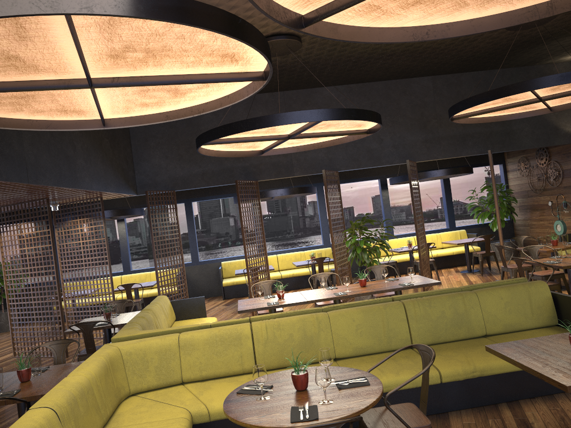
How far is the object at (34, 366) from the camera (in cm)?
436.4
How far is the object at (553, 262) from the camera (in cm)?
698.8
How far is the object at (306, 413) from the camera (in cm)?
279.8
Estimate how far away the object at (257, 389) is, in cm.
326.5
